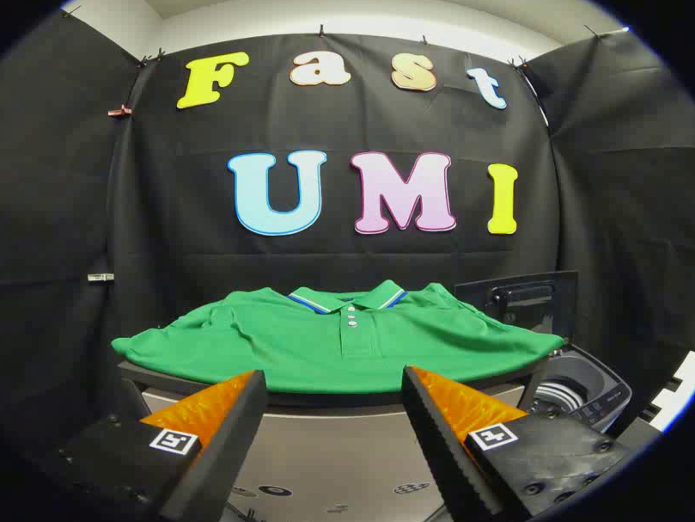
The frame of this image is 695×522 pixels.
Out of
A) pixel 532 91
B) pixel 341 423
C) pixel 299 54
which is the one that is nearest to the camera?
pixel 341 423

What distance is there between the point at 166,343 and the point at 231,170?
2.472ft

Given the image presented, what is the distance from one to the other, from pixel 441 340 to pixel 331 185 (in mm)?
730

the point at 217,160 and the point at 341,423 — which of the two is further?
the point at 217,160

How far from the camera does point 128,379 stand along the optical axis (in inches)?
6.33

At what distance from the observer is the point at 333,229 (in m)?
0.875

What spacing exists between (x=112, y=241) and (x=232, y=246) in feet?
1.555

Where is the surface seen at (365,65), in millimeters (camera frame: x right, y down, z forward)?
(82, -859, 806)

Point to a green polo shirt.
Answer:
[340,341]

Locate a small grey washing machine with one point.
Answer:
(581, 396)

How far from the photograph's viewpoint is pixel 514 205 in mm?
955

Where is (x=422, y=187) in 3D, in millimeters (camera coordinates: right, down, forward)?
(259, -284, 897)

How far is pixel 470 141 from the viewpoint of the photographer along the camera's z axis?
90.0 cm

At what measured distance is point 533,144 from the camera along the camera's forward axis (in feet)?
3.061

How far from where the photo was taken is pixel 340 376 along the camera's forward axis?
0.185 metres

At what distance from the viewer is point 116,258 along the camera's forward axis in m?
0.723

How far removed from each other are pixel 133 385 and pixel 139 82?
124.5cm

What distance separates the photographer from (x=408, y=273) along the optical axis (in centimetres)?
93.2

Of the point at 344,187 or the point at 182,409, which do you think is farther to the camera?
the point at 344,187
